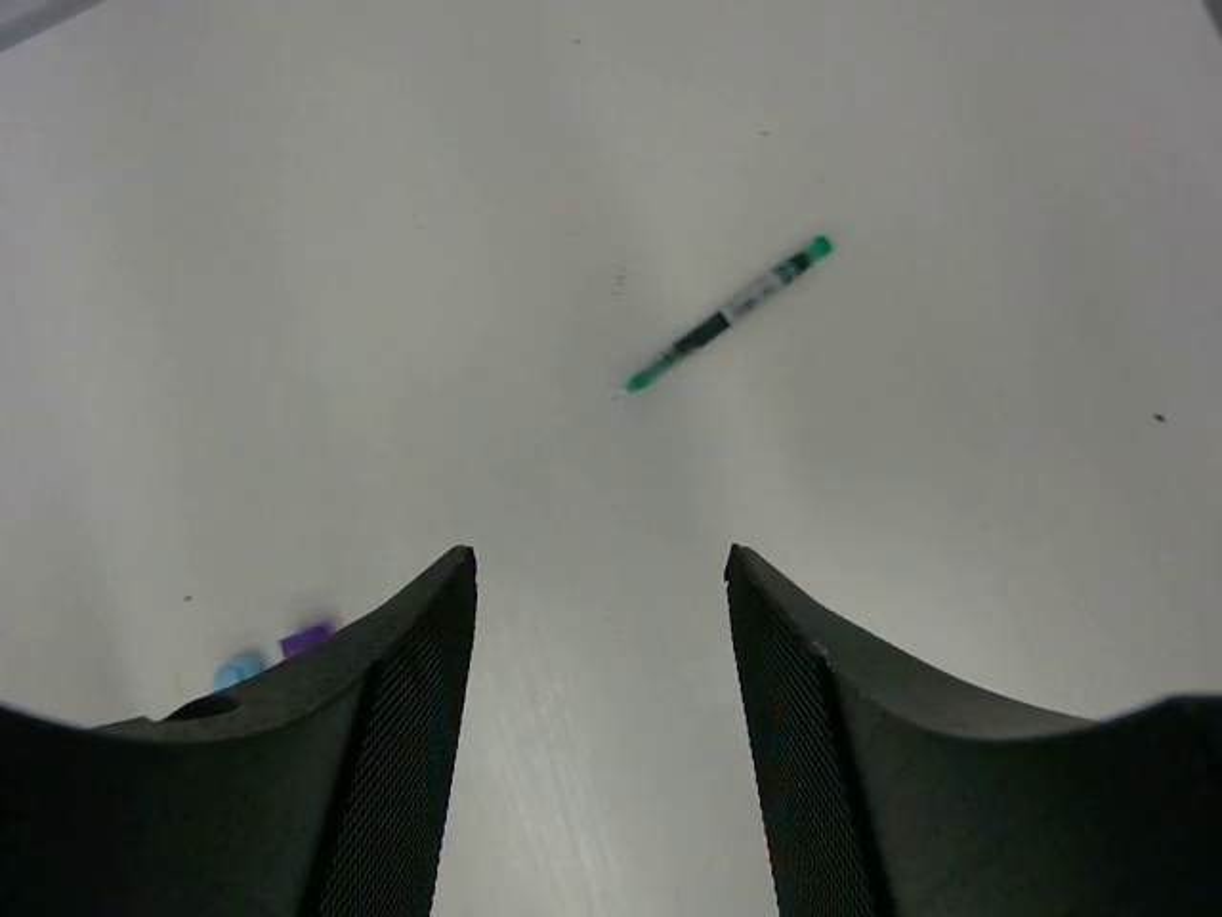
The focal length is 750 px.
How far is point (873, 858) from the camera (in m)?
0.07
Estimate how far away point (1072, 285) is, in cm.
33.3
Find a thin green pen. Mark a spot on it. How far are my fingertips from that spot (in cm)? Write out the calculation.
Where the fingertips would meet: at (598, 564), depth ≈ 14.9 cm
Thin green pen: at (795, 266), depth ≈ 35.0 cm
Forward = object depth - fingertip depth = 35.0 - 14.9 = 20.1 cm
Right of the fingertips ≈ 9.0 cm
Down from the fingertips ≈ -11.2 cm
Total distance = sqrt(forward^2 + right^2 + down^2) = sqrt(20.1^2 + 9.0^2 + (-11.2)^2) = 24.7 cm
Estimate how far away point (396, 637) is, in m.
0.10
